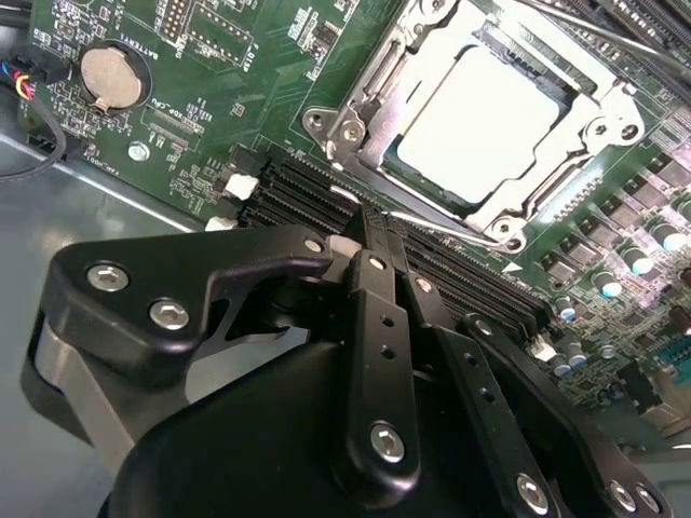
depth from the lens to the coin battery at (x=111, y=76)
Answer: 14.2 centimetres
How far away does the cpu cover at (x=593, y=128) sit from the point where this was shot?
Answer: 14.1 centimetres
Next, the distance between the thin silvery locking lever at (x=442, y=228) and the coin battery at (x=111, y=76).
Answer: 13.1 centimetres
